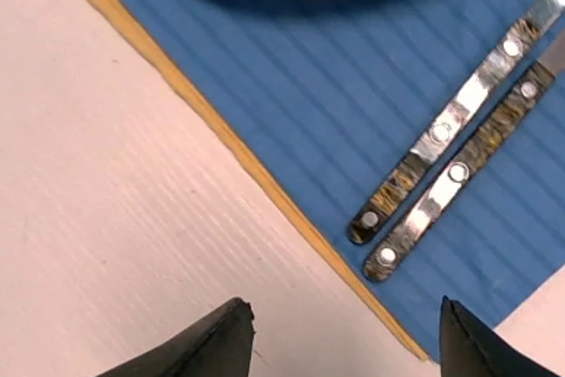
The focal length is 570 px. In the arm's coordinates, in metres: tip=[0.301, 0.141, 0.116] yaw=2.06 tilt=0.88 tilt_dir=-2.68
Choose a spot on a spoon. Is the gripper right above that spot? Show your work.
Spoon: at (514, 44)
Spot straight below the gripper: (347, 286)
Offset right in the picture: about 0.069 m
Offset up in the picture: about 0.102 m
Picture right, in the arm's axes = (cos(yaw), sin(yaw)) = (cos(2.06), sin(2.06)) = (-0.470, 0.883)
Picture up, in the arm's axes = (-sin(yaw), cos(yaw)) = (-0.883, -0.470)
Move = offset right * picture right + offset up * picture up = 0.069 * (-0.470, 0.883) + 0.102 * (-0.883, -0.470) = (-0.122, 0.013) m
Goal = tip + move = (0.301, 0.141) + (-0.122, 0.013) = (0.179, 0.154) m
Length of the move = sqrt((-0.122)^2 + 0.013^2) = 0.123 m
Lined up (within 0.02 m)? 0.123 >= 0.02, so no
